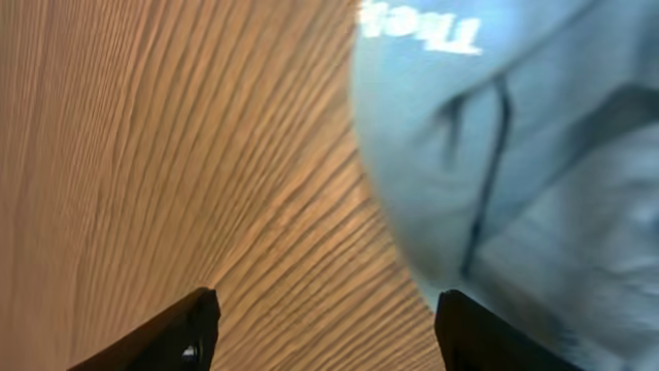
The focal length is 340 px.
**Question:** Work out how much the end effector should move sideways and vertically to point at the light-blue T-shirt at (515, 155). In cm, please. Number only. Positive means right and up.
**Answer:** (7, 3)

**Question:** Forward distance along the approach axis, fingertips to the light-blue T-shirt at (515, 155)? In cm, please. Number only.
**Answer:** 5

